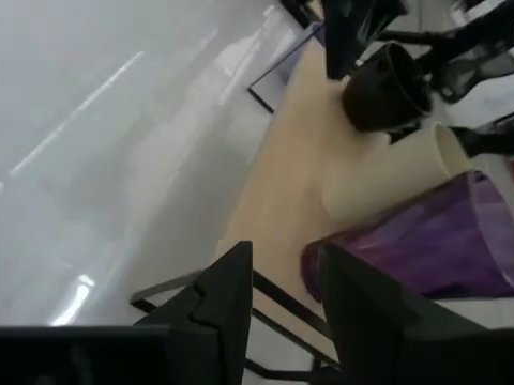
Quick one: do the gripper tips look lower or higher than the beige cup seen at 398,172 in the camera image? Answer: lower
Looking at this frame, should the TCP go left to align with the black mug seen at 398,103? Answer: no
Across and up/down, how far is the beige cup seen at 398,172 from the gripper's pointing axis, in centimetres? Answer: right: 11.6 cm; down: 2.9 cm
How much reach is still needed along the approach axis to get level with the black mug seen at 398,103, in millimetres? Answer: 326 mm
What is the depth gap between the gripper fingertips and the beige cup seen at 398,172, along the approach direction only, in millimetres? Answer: 199 mm
